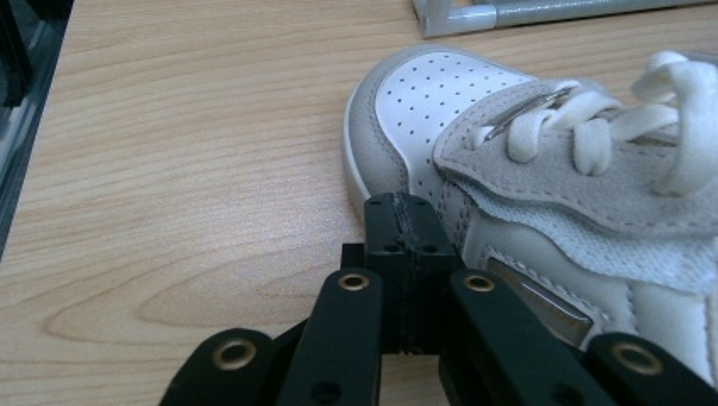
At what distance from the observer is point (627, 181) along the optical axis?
79 millimetres

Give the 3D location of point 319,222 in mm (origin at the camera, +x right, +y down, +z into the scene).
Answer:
(-15, 7, 134)

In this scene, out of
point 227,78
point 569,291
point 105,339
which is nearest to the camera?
point 569,291

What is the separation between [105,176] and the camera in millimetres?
140

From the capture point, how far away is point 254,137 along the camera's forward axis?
5.90 inches

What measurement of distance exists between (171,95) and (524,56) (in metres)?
0.162

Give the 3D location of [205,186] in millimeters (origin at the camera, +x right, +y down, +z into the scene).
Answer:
(-58, -6, 139)

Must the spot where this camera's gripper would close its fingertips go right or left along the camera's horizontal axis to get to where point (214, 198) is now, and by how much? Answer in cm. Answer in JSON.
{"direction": "left", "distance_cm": 6.4}

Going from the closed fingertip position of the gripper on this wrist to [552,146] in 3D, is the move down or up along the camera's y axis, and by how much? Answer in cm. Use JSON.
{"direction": "up", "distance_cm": 2.2}

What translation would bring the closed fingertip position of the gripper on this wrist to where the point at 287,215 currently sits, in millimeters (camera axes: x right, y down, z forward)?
(-36, -3, 21)

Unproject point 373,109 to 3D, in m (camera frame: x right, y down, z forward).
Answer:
(0.005, -0.032, 0.125)

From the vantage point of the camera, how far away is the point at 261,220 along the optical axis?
0.133 meters

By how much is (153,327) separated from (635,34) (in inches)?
9.79

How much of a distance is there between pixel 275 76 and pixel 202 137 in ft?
0.140

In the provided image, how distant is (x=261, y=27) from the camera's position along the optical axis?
17.9cm

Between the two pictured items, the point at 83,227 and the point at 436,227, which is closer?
the point at 436,227

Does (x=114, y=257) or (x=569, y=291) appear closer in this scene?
(x=569, y=291)

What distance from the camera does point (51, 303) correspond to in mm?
118

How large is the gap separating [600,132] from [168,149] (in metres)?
0.146

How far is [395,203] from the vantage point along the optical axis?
0.093 meters

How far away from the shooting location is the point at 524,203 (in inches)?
3.26

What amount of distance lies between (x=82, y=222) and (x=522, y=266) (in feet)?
0.475

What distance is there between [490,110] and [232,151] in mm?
98

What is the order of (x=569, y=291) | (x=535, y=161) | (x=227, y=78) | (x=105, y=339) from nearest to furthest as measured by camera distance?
(x=569, y=291), (x=535, y=161), (x=105, y=339), (x=227, y=78)

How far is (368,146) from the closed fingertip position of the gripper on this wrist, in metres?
0.026

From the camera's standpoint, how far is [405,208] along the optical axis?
0.299 ft

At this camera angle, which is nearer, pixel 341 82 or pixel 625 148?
pixel 625 148
